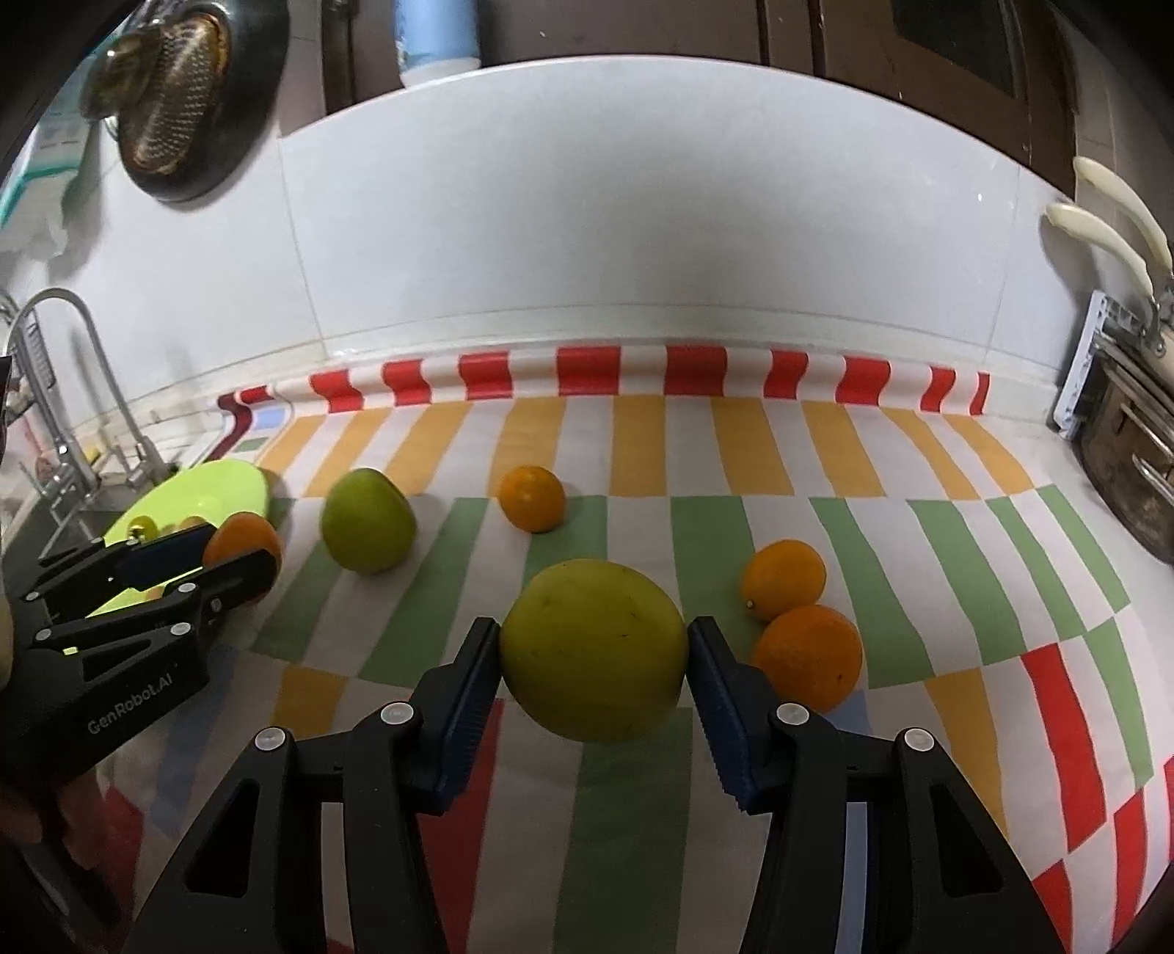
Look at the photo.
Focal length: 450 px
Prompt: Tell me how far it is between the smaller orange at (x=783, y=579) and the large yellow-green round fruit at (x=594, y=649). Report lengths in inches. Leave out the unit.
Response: 3.8

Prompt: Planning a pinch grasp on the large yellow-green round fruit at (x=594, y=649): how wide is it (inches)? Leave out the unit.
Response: 1.8

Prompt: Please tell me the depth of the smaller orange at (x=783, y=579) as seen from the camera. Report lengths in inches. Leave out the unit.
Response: 6.4

